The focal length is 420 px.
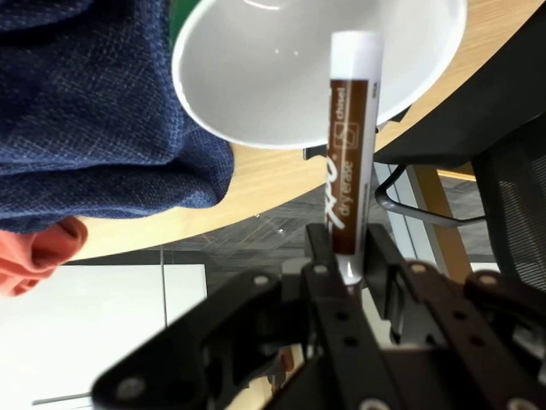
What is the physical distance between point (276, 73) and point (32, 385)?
3.41m

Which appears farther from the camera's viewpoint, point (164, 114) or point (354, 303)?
point (164, 114)

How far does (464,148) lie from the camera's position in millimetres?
1174

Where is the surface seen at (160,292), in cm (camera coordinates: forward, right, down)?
(367.8, -99.3, 77.7)

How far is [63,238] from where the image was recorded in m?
0.43

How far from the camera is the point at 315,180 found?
1.679ft

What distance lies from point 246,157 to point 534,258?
976 millimetres

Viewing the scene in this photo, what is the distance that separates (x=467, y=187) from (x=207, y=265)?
243.5 cm

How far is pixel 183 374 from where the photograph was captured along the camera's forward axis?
8.6 centimetres

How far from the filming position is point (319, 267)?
0.13m

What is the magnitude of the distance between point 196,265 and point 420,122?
3.26m

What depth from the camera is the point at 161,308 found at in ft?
11.85

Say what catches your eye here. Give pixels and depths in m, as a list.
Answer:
- cup [247,85]: 0.236 m
- marker [349,159]: 0.145 m

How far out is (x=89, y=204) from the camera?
1.031ft

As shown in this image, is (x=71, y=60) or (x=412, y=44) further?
(x=71, y=60)

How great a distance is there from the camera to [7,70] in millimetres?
216

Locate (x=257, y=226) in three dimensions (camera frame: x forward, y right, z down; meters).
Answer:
(3.389, -0.123, 0.173)

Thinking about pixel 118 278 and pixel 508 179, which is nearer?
pixel 508 179
